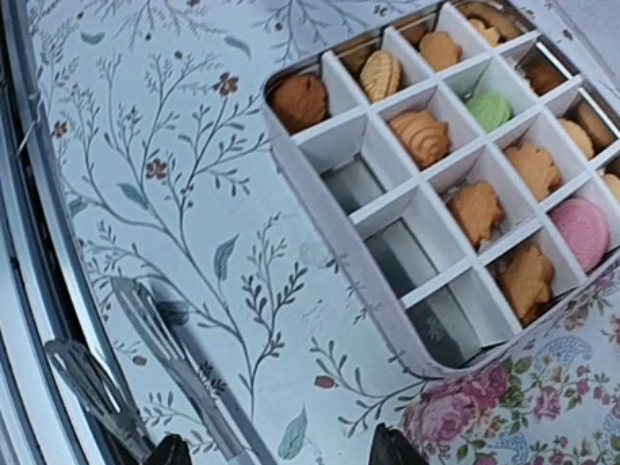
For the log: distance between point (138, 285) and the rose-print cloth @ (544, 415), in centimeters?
Approx. 24.4 cm.

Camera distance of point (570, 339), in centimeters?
Approx. 23.5 cm.

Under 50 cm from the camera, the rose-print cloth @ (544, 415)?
Yes.

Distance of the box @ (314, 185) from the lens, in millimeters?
Approx. 220 mm.

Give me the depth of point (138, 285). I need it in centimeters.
Approx. 25.5 cm.

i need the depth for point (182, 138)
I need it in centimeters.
Approx. 29.0 cm.

